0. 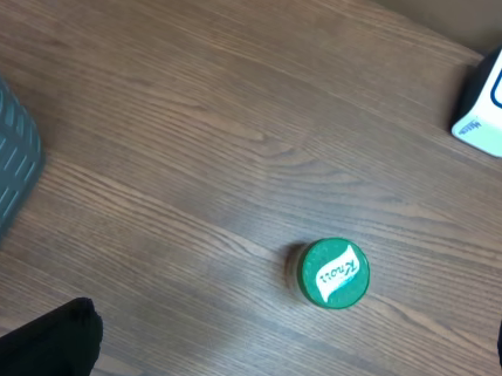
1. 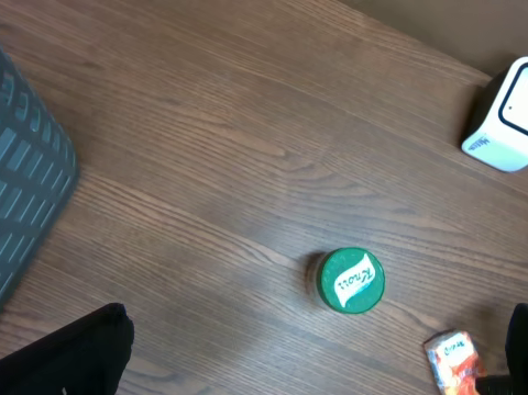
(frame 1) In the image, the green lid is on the right.
